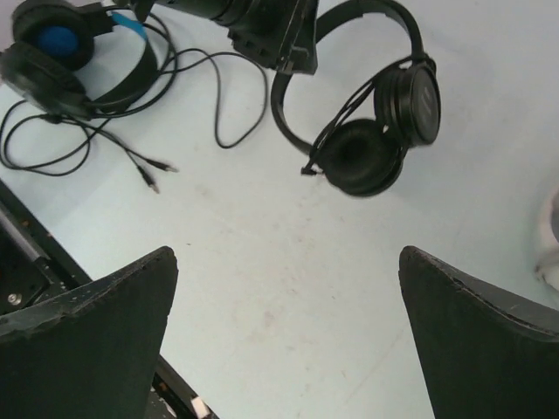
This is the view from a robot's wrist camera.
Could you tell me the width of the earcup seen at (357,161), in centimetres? It measures about 6.4 centimetres.
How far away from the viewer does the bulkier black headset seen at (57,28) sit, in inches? Looks like 20.2 inches.
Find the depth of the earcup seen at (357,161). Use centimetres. Roughly 31.6 centimetres from the viewpoint.
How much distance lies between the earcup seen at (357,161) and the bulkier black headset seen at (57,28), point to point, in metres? Approximately 0.474 metres.
